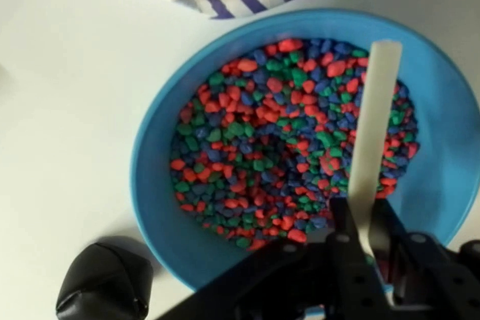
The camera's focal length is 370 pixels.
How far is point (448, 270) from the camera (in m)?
0.10
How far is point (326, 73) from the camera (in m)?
0.18
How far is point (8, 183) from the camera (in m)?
0.23
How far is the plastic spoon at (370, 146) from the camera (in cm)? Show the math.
True size ~ 1.2 cm
Edges: (354, 144), (383, 148)
Size in the image = sqrt((383 - 354)**2 + (148 - 144)**2) = 29 px
Distance = focal length * true size / size in the image = 370 * 1.2 / 29 = 15.3 cm
